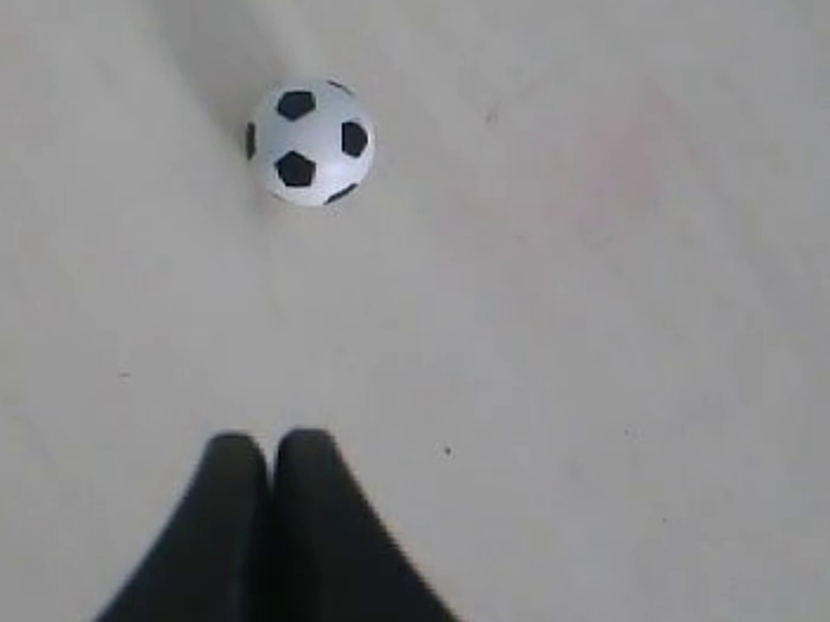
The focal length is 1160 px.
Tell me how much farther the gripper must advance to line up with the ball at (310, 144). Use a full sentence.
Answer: Measured along the approach axis, the fingertips are short of the ball at (310, 144) by 19.0 centimeters.
